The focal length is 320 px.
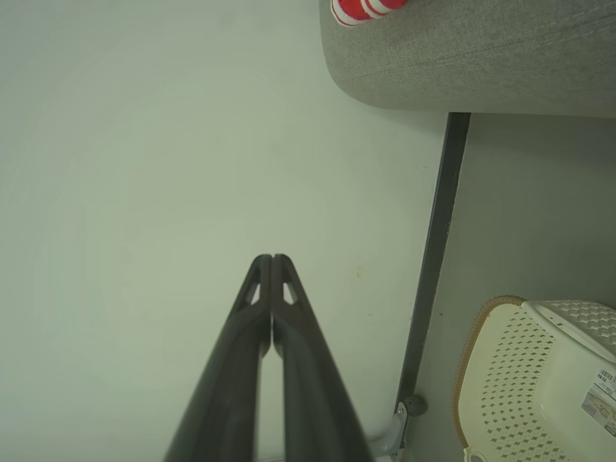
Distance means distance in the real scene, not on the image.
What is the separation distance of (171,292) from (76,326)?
0.705ft

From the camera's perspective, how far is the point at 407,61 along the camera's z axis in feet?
0.892

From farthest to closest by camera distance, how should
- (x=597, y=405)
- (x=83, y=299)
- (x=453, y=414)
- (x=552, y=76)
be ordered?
(x=83, y=299), (x=453, y=414), (x=597, y=405), (x=552, y=76)

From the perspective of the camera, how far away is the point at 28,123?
0.479 metres

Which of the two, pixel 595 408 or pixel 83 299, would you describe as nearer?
pixel 595 408

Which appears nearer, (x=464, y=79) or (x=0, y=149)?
(x=464, y=79)

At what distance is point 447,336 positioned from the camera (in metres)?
0.769

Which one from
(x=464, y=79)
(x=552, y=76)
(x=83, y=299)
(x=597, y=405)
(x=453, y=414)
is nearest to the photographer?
(x=552, y=76)

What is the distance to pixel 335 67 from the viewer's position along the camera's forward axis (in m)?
0.435

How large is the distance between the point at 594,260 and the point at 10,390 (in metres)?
1.139

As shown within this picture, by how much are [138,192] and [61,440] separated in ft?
2.363

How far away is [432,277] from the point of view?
2.566 feet

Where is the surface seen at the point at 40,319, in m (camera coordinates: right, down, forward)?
(-0.551, 0.180, 0.596)

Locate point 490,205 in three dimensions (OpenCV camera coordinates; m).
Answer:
(0.341, -0.048, 0.622)

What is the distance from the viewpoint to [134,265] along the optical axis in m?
0.607

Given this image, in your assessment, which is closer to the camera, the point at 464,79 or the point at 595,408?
the point at 464,79

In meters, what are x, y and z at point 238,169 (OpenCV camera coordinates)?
(-0.130, -0.115, 0.590)

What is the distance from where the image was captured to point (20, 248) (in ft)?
1.768

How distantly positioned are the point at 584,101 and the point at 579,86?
0.021 meters

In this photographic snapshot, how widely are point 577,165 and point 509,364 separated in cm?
31.0

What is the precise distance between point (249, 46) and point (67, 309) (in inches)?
24.10

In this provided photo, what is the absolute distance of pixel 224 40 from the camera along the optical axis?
510 mm

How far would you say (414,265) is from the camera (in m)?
0.763
